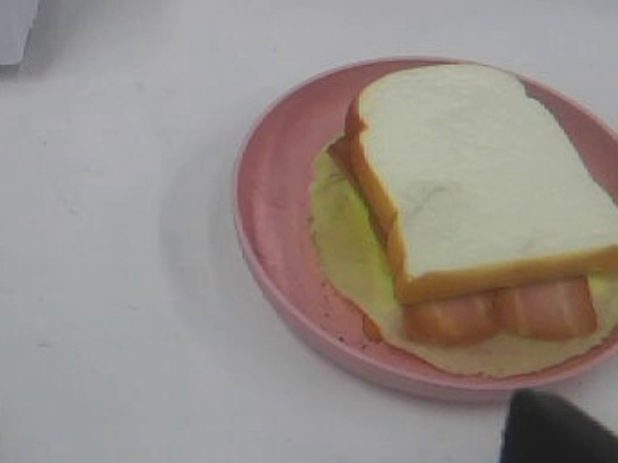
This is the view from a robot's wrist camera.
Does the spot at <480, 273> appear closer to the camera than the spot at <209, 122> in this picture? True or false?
true
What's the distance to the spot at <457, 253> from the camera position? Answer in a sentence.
The range from the camera to the spot at <457, 253> is 39cm.
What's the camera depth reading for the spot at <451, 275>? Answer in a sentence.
The spot at <451, 275> appears at a camera distance of 39cm.
